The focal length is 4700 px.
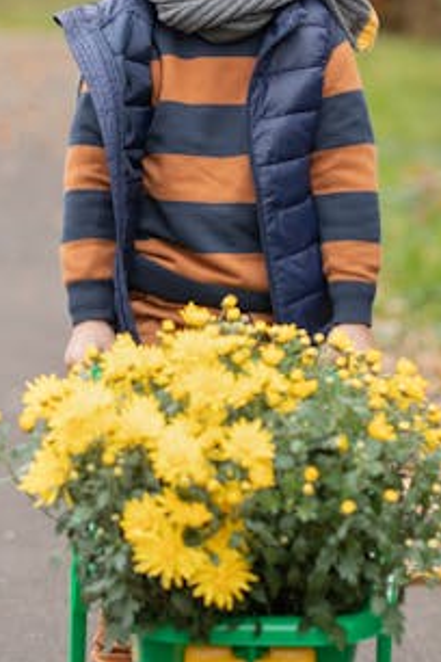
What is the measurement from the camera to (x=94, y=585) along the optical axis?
7.05 m

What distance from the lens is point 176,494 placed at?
22.7 ft

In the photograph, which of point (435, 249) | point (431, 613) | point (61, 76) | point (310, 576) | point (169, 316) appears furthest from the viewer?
point (61, 76)

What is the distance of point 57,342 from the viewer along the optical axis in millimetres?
17087

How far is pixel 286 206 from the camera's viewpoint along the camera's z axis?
8086 millimetres

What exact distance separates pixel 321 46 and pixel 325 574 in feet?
4.61

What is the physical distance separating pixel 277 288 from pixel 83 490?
3.37 feet

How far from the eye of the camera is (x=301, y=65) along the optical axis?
809 cm

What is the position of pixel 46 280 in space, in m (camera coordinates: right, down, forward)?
(-0.75, -0.22, 20.16)

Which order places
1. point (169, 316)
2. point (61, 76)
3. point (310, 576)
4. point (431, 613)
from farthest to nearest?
point (61, 76) → point (431, 613) → point (169, 316) → point (310, 576)

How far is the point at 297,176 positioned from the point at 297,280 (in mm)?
180

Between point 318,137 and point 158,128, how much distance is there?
28cm

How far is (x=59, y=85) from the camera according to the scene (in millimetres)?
42706

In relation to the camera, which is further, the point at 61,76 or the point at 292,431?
the point at 61,76

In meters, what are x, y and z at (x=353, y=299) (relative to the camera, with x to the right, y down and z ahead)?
(0.23, -0.05, 8.09)

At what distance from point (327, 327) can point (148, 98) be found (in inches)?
20.4

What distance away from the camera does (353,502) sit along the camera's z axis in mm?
6911

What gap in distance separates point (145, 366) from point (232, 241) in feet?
3.20

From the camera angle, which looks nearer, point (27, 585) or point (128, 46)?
point (128, 46)

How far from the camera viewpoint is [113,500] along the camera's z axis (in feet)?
23.2

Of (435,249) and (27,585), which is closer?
(27,585)

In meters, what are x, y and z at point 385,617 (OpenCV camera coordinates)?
(0.25, 0.43, 7.07)

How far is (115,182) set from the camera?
8.05m
